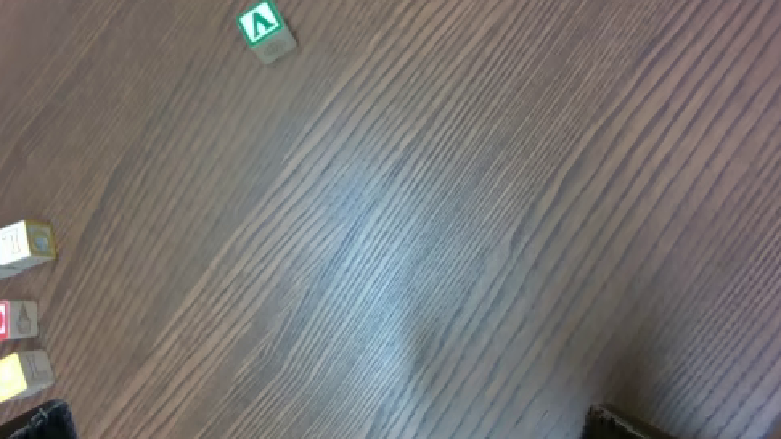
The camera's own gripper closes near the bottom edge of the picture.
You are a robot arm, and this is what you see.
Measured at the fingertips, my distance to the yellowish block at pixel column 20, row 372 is fifteen inches.
